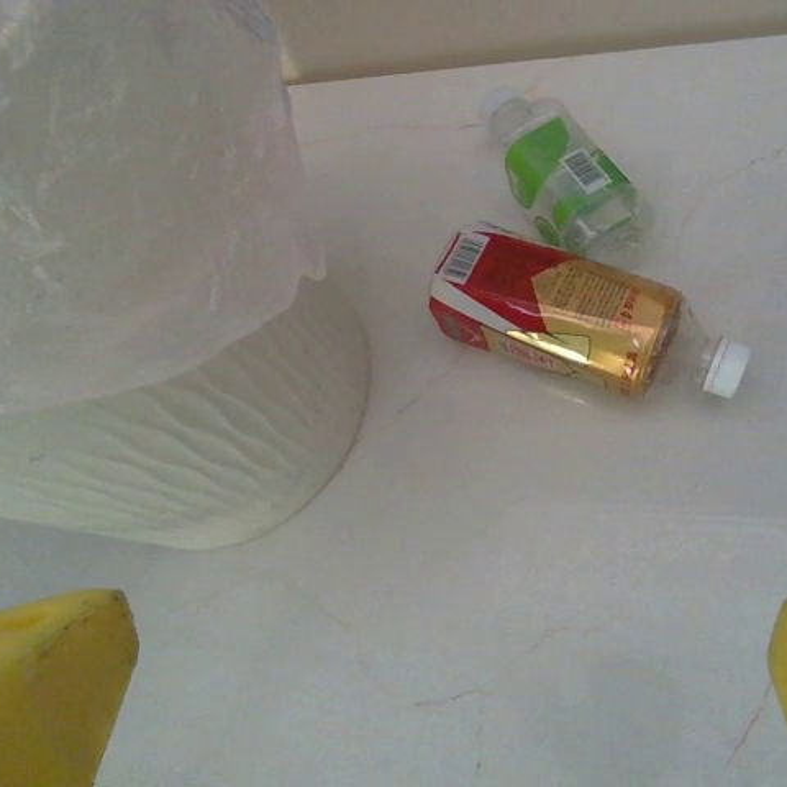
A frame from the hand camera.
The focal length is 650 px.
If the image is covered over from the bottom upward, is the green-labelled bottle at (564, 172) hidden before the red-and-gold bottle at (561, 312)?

no

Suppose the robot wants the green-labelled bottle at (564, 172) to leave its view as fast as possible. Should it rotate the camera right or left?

left

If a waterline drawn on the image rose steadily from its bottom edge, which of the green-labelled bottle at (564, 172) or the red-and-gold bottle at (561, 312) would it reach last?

the green-labelled bottle

